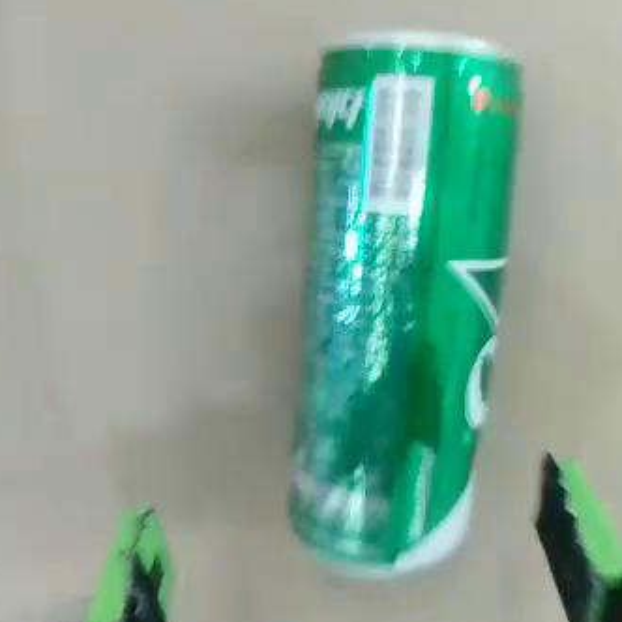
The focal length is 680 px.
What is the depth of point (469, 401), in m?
0.163
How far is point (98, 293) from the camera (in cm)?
20.1
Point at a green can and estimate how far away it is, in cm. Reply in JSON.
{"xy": [418, 109], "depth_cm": 14.4}
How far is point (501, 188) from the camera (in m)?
0.155
